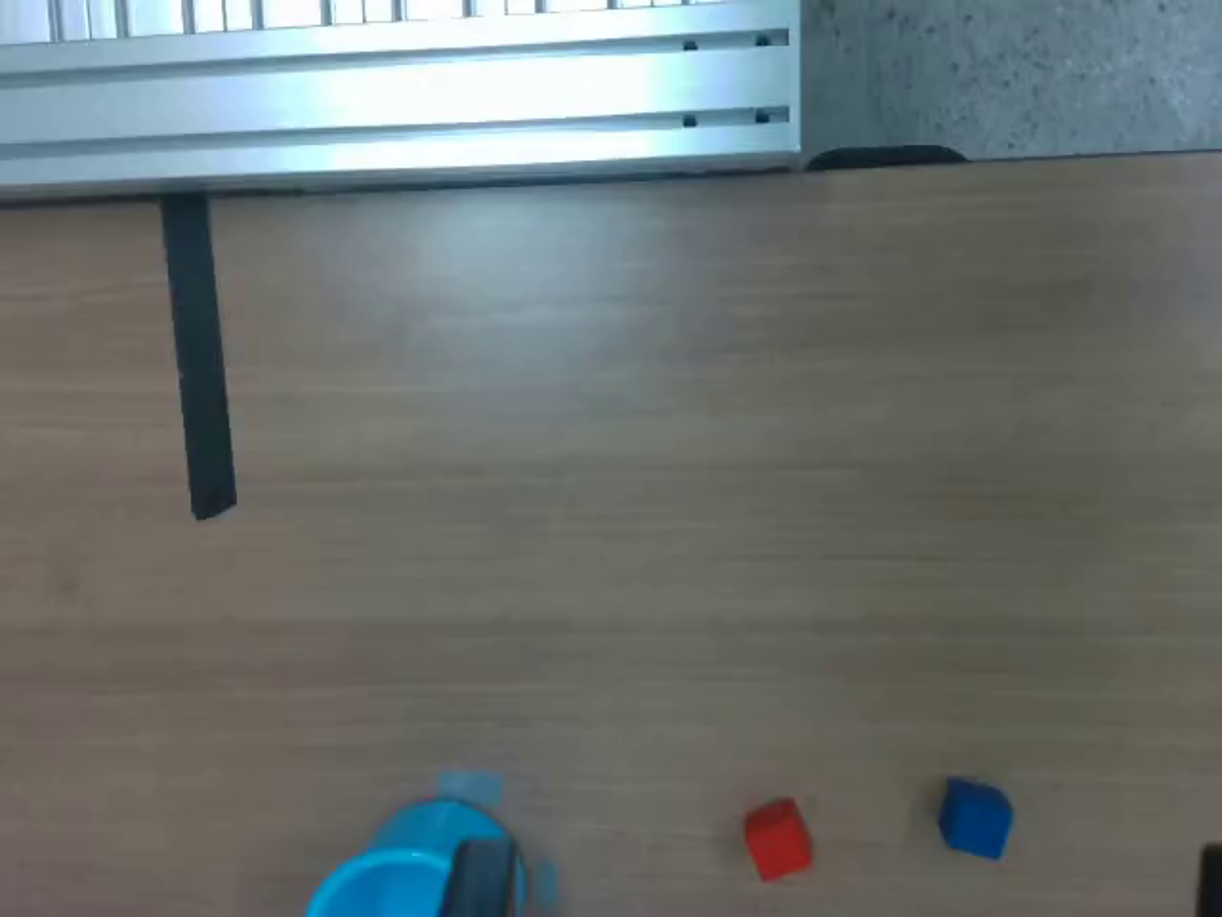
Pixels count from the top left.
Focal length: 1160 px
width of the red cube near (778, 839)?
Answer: Looks like 2.9 centimeters.
